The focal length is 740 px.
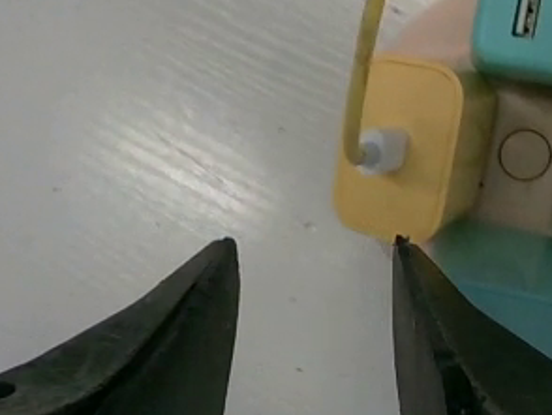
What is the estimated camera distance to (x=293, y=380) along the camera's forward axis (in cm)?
26.7

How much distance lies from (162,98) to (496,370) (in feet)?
0.66

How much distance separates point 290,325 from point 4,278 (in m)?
0.11

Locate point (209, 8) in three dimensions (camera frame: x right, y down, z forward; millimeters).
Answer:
(-23, -68, 253)

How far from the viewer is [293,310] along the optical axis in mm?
263

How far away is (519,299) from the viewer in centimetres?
16.8

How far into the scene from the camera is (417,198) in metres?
0.17

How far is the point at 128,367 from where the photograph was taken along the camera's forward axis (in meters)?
0.09

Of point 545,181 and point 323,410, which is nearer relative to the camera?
point 545,181

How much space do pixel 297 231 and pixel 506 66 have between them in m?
0.11

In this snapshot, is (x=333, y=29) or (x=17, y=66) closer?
(x=333, y=29)

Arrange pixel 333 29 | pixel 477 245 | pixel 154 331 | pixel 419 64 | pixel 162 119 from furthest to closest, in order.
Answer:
pixel 162 119
pixel 333 29
pixel 477 245
pixel 419 64
pixel 154 331

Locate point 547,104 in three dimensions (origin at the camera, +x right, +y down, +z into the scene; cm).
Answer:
(7.5, -2.9, 19.8)

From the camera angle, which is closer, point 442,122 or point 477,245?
point 442,122

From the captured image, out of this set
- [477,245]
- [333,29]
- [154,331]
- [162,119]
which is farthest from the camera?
[162,119]

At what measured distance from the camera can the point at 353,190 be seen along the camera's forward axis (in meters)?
0.17

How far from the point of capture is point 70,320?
28.9cm

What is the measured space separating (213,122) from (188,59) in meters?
0.02

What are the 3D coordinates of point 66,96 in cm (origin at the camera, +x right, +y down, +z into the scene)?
(-7.6, -4.1, 27.4)

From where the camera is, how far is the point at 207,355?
4.69 inches

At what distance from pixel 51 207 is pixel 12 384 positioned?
21.0 cm

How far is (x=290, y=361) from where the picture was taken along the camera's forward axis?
26.7 cm

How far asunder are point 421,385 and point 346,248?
158 millimetres
